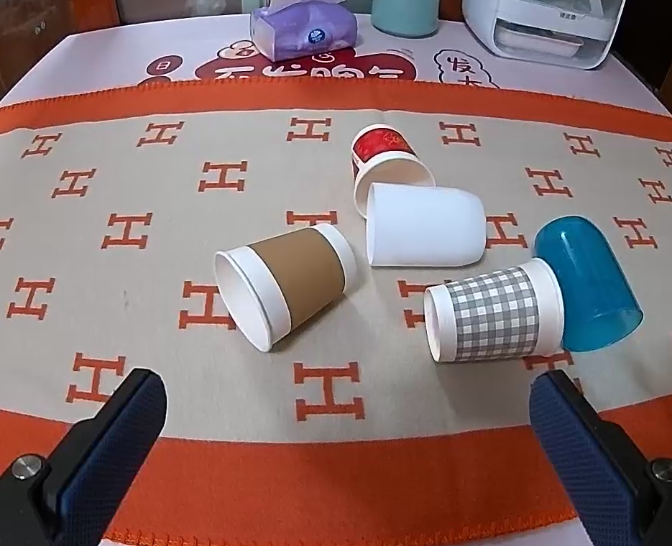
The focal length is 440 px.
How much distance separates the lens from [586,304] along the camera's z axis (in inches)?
11.05

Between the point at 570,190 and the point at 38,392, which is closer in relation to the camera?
the point at 38,392

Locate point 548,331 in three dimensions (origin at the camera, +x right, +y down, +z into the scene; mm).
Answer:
(140, 40, 267)

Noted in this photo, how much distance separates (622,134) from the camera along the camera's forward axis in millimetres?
514

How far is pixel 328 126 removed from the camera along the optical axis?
473mm

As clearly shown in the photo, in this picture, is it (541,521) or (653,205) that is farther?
(653,205)

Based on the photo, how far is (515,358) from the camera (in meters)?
0.313

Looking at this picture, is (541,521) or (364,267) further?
(364,267)

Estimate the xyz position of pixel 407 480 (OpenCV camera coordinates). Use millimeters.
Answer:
(45, 134, 260)

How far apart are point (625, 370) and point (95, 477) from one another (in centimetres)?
37.3

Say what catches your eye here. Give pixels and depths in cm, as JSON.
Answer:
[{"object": "white cup", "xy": [425, 233], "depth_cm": 32.6}, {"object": "purple tissue pack", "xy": [302, 30], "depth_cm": 54.6}, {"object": "brown-sleeved paper cup", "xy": [283, 281], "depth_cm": 27.9}, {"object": "red paper cup", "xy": [387, 160], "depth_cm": 34.0}, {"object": "blue plastic cup", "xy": [587, 281], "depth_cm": 28.9}, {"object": "grey checked cup", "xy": [494, 311], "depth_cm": 27.1}]

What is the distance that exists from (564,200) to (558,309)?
8.26 inches

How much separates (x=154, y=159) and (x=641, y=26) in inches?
117.35

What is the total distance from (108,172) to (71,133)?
11.7 centimetres

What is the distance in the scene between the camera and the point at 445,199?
13.09 inches

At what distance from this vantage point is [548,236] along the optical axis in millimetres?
333

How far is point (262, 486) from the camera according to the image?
10.02 inches

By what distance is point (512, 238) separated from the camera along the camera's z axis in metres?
0.385
